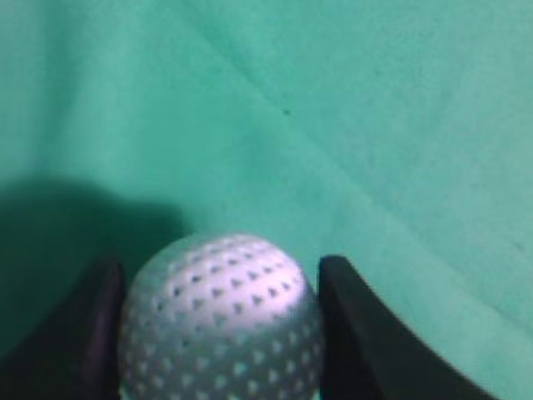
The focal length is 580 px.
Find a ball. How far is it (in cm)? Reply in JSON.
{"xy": [221, 356], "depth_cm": 9.9}
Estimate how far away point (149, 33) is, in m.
0.190
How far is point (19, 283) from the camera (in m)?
0.191
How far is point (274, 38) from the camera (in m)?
0.187
